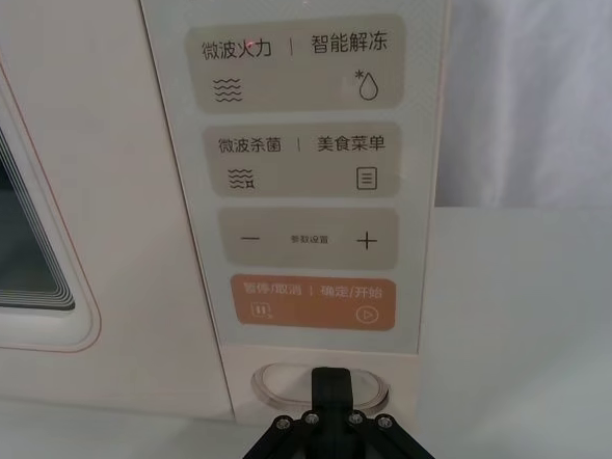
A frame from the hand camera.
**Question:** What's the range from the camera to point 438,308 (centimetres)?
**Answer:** About 27.0 centimetres

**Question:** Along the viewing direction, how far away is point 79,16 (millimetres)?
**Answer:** About 113 millimetres

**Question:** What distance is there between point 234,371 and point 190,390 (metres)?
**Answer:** About 0.029 metres

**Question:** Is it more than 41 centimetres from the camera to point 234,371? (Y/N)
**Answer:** N

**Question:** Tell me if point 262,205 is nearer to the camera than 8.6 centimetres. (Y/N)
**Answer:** N

